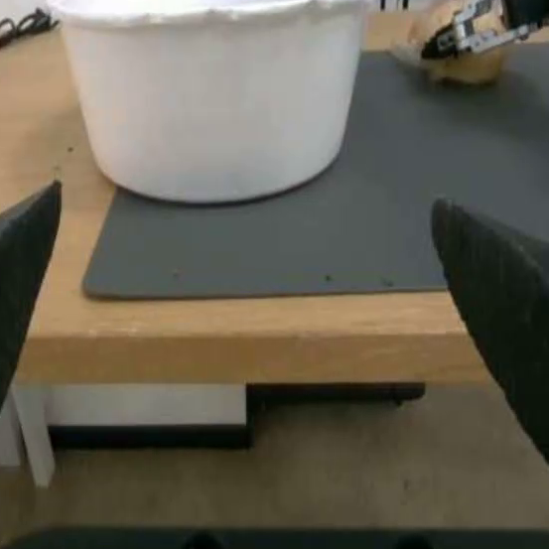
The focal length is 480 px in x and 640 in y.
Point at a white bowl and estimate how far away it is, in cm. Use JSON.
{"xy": [218, 72], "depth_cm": 25.8}
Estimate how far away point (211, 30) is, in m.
0.25
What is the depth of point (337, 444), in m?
1.15
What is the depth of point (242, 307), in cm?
23.3
